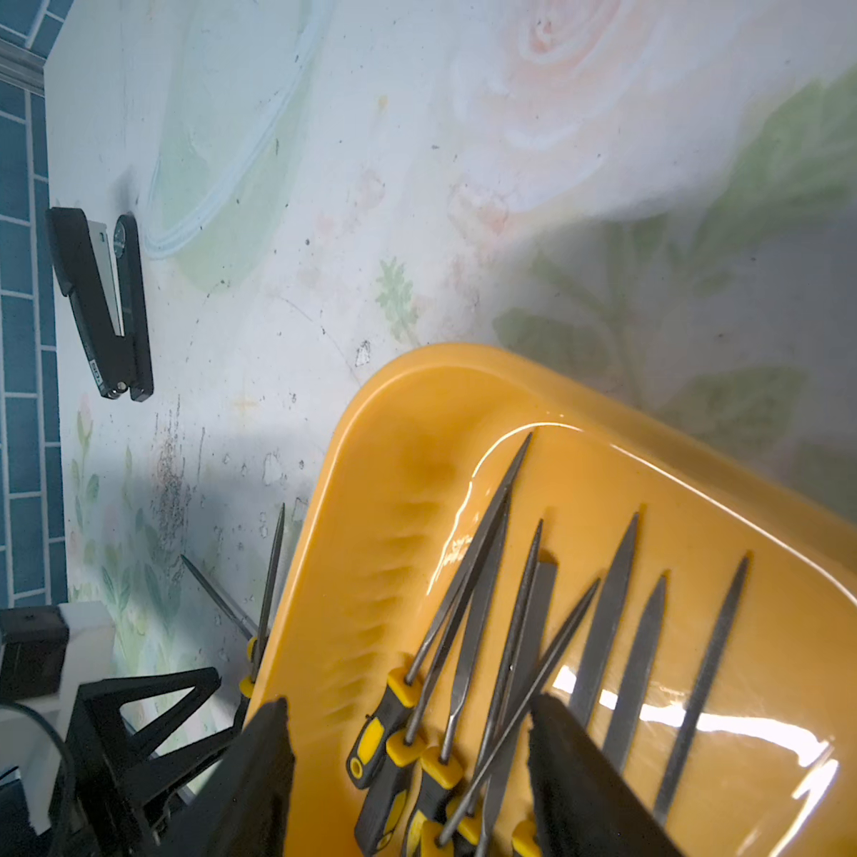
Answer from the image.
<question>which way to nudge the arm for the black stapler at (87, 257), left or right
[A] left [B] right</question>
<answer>A</answer>
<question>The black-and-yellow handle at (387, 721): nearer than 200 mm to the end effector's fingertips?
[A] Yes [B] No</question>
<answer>A</answer>
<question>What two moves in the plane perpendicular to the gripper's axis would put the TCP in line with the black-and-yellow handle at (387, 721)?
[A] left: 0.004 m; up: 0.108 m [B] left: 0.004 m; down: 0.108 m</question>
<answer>B</answer>
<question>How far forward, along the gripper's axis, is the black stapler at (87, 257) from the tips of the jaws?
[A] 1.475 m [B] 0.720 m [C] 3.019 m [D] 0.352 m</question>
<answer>D</answer>
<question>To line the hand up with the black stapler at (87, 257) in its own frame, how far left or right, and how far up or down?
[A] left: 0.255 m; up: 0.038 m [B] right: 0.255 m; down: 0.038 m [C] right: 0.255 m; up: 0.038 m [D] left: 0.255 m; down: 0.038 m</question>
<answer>A</answer>
